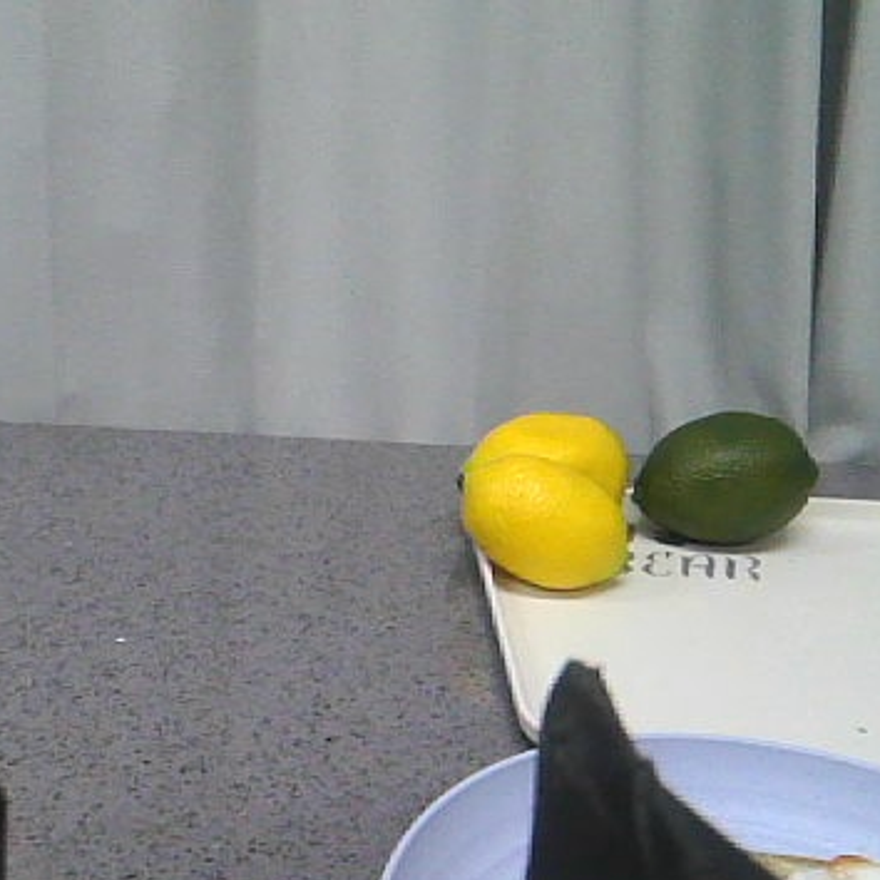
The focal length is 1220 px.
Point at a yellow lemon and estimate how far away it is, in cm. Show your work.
Position in the image: (535, 515)
Endpoints: (463, 522), (625, 522)
Size in the image = 625 − 463 = 162 px
Physical size ≈ 7.2 cm
Depth = focal length × physical size / size in the image = 1220 × 7.2 / 162 = 54.2 cm
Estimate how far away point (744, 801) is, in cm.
40.1
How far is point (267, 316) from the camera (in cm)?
73.6
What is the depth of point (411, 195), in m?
0.704
